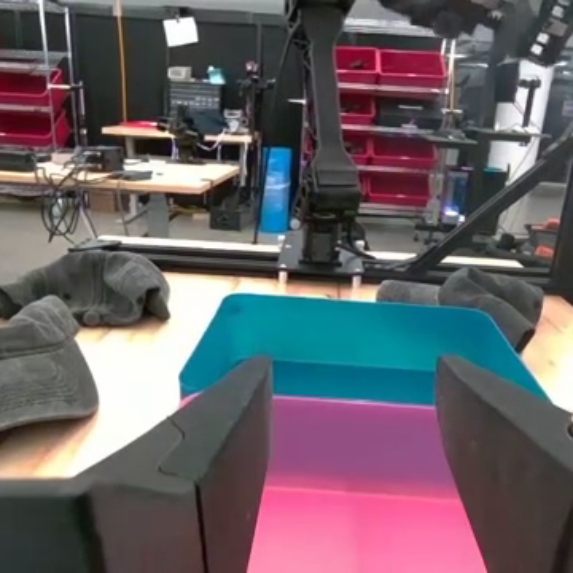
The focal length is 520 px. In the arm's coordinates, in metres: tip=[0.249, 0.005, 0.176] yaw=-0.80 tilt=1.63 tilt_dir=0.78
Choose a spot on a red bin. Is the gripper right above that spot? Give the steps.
Red bin: pixel (346, 479)
Going straight down, the gripper lands: below the picture
Offset right in the picture: about 0.025 m
Offset up in the picture: about 0.199 m
Picture right, in the arm's axes = (cos(yaw), sin(yaw)) = (cos(-0.80), sin(-0.80)) = (0.697, -0.717)
Picture up, in the arm's axes = (-sin(yaw), cos(yaw)) = (0.717, 0.697)
Move = offset right * picture right + offset up * picture up = 0.025 * (0.697, -0.717) + 0.199 * (0.717, 0.697) = (0.160, 0.121) m
Goal = tip + move = (0.249, 0.005) + (0.160, 0.121) = (0.409, 0.126) m
Distance to move = sqrt(0.160^2 + 0.121^2) = 0.201 m
Lined up (within 0.02 m)? 0.201 >= 0.02, so no
